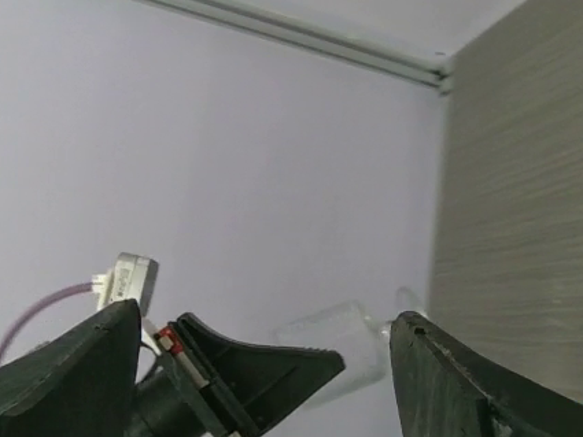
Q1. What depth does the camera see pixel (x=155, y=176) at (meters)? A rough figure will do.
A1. 0.82 m

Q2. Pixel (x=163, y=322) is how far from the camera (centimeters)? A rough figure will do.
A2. 79 cm

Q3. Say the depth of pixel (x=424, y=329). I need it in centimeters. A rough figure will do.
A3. 12 cm

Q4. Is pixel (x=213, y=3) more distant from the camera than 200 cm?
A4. No

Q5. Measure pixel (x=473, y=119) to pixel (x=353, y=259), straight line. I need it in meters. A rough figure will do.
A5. 0.26 m

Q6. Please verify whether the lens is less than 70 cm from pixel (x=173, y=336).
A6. Yes

